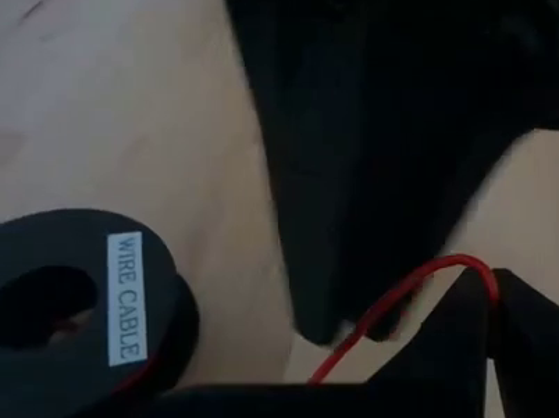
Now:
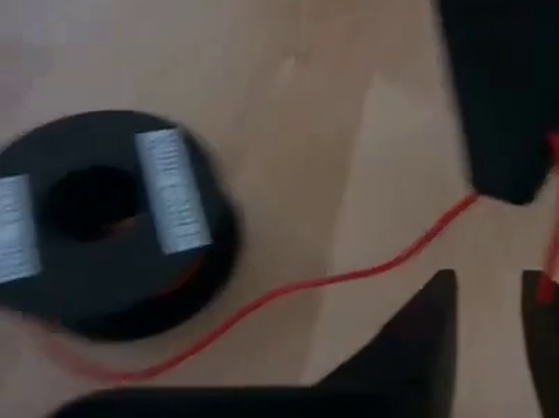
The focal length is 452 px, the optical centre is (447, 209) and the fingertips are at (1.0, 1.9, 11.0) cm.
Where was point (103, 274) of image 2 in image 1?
[46, 385]
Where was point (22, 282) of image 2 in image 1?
out of view
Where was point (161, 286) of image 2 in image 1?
[106, 392]
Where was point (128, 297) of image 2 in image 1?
[70, 408]
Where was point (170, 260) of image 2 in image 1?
[114, 371]
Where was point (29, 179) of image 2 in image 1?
out of view
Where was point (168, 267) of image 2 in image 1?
[111, 377]
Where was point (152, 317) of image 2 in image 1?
out of view
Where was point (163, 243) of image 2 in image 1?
[110, 355]
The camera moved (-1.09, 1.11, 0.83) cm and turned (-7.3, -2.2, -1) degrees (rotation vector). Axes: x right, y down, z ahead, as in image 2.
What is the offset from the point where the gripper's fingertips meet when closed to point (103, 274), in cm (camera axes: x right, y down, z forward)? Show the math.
Match in image 1: (46, 385)
Lens distortion: small
Corrected for the turn = (46, 385) rotated by (7.3, 2.2, 1) degrees = (88, 311)
Shift in y = 311 - 274 = 37 px
Pixels from centre = 311 - 209 = 102 px
Depth = (focal length * move down - pixels from centre * move ahead) / shift = (452 * 1.11 - 102 * 0.83) / 37 = (501.72 - 84.66) / 37 = 417.06 / 37 = 11.3 cm
Right of the camera = (x - centre x) * depth / focal length = (103 - 447) * 11.3 / 452 = -8.6 cm
Down from the camera = (y - centre y) * depth / focal length = (274 - 209) * 11.3 / 452 = 1.6 cm
Offset = (right, down, depth) - fingertips = (-8.6, 1.6, 11.3) - (1.0, 1.9, 11.0) = (-9.6, -0.3, 0.3) cm
Is that point where the fingertips would close? no
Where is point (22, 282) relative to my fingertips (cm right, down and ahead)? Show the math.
Match in image 1: out of view, so can't triangulate
Depth by eye ≈ 11.5 cm
Right of the camera ≈ -11.0 cm
Down from the camera ≈ 1.9 cm
Offset = (right, down, depth) - fingertips = (-11.0, 1.9, 11.5) - (1.0, 1.9, 11.0) = (-12.0, 0.0, 0.5) cm
Is that point where the fingertips would close? no
